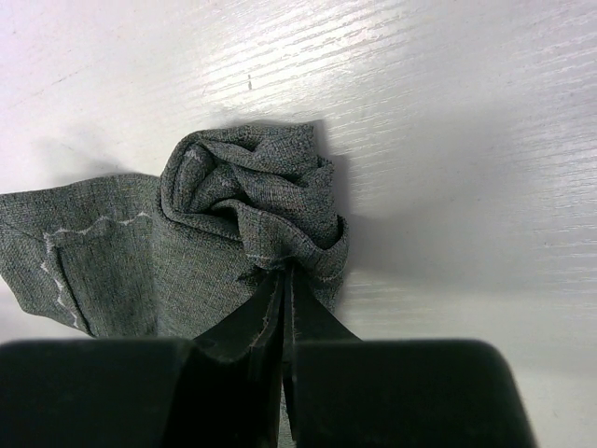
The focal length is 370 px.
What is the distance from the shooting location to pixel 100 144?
173 millimetres

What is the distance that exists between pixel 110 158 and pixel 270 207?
0.095m

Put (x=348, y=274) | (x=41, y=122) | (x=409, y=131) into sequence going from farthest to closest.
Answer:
(x=41, y=122)
(x=348, y=274)
(x=409, y=131)

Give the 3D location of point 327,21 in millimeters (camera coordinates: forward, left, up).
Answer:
(112, -8, 63)

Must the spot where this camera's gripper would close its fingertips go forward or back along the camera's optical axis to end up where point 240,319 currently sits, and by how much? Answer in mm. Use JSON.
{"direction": "back", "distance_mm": 58}

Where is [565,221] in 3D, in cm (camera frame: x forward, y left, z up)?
(11.2, -8.2, 0.2)

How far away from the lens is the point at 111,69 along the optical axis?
151 mm

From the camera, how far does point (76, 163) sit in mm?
185

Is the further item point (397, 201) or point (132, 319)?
point (132, 319)

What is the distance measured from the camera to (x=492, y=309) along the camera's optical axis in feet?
0.440

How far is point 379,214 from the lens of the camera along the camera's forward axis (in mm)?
134

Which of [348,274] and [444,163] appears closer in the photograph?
[444,163]

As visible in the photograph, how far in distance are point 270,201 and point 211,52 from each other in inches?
2.26

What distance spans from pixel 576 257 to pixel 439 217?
4.3 cm

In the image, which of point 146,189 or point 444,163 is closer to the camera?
point 444,163

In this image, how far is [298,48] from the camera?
119 mm

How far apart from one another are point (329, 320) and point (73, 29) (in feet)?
0.510

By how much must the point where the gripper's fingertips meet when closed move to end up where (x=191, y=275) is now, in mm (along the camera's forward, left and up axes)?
(12, 42, -2)

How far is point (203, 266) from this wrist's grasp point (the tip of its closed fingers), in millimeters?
36

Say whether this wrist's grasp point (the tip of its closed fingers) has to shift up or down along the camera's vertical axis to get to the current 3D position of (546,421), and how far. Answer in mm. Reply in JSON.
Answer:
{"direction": "down", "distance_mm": 60}

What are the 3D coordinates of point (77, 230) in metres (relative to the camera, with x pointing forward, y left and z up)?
(0.172, 0.105, -0.002)

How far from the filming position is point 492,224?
0.121m

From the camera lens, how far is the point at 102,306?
0.187 metres

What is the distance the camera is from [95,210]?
17.2cm

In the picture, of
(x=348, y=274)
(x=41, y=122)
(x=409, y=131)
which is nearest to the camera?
(x=409, y=131)

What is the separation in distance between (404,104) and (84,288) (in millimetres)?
170

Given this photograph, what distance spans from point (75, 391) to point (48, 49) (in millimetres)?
181
